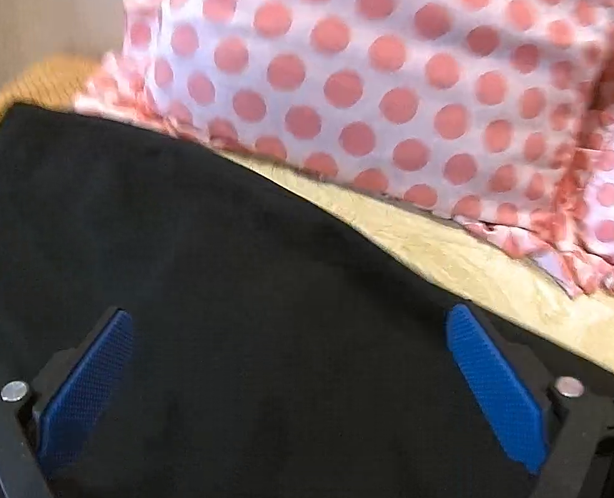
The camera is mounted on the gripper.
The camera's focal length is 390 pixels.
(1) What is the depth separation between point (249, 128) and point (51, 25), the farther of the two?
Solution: 66 millimetres
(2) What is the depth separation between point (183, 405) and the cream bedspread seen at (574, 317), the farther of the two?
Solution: 125 millimetres
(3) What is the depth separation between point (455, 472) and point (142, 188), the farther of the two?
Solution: 75 millimetres
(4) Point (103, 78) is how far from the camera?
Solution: 331 millimetres
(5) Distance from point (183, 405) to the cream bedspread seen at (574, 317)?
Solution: 334 millimetres
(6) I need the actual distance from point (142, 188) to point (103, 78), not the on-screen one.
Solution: 180 millimetres
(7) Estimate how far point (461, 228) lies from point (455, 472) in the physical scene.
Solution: 219 millimetres
